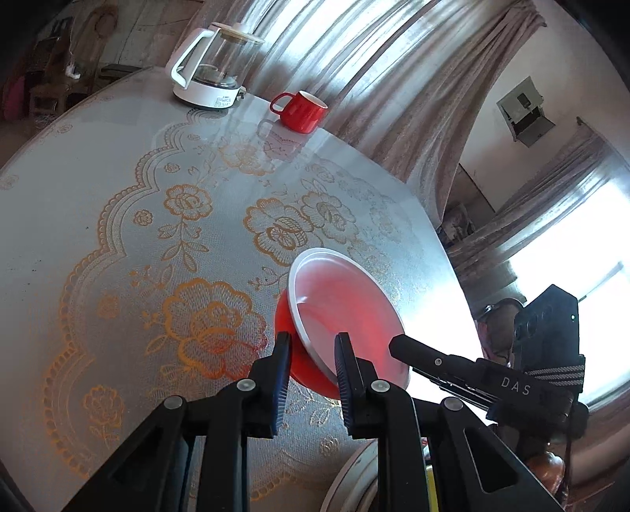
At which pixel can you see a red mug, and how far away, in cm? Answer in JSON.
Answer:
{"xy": [301, 110], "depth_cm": 44.8}

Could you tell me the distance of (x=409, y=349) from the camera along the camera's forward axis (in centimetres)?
16.0

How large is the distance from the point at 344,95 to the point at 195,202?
1582mm

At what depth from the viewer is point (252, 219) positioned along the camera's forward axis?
0.892ft

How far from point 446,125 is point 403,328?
1844mm

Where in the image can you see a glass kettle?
[215,67]

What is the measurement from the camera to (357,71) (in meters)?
1.147

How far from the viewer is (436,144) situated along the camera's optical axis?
56.97 inches

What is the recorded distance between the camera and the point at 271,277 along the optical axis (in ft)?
0.808

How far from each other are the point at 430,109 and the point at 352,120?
570 millimetres

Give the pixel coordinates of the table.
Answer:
[79, 197]

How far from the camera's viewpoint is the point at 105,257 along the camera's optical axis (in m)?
0.149

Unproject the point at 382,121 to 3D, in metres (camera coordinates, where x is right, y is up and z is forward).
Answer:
(0.482, 1.062, 1.382)

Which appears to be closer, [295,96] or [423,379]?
[423,379]

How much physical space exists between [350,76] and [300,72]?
0.330m

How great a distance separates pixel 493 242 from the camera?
1876mm

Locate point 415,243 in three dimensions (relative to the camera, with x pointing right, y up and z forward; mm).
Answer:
(248, 77, 543)

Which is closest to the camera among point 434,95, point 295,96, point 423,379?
point 423,379

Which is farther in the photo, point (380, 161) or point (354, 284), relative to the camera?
point (380, 161)

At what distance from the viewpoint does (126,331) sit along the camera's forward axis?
0.137 metres

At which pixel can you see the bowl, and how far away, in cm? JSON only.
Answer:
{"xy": [347, 315], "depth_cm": 19.8}

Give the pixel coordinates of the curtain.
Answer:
(354,59)
